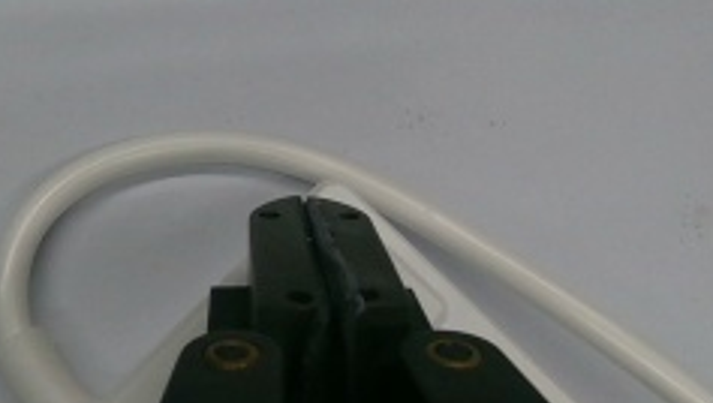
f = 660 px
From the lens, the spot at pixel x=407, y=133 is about 16.0 centimeters away.
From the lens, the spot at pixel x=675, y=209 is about 17.7 centimeters away.
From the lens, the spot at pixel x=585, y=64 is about 18.4 centimeters away.
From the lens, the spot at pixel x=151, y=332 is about 12.6 centimeters away.
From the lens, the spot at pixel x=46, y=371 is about 10.9 centimeters away.
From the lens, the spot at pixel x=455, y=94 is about 16.9 centimeters away.
